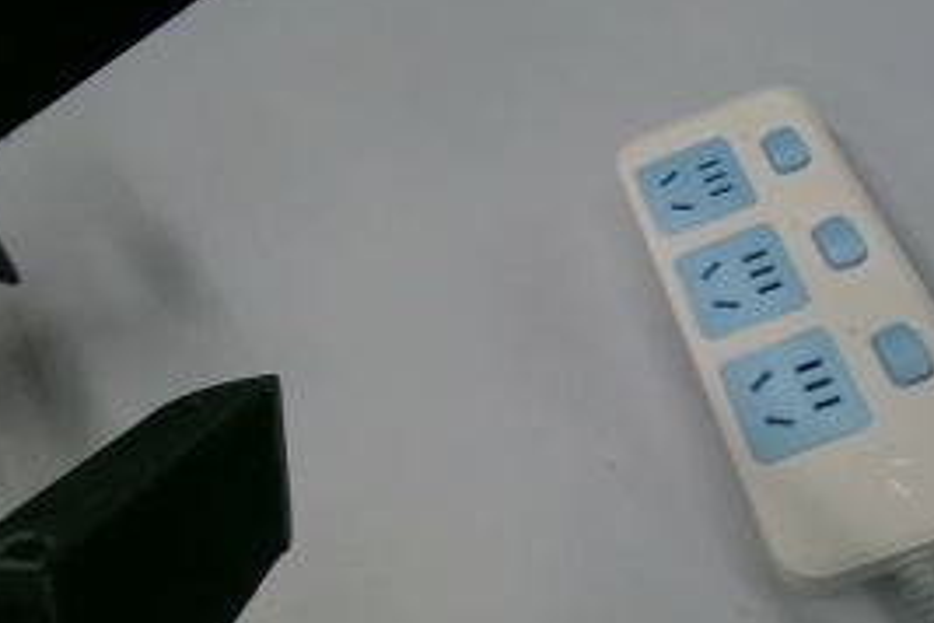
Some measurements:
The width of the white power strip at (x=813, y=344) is 6.8 cm.
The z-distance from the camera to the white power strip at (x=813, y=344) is 22.3 cm.
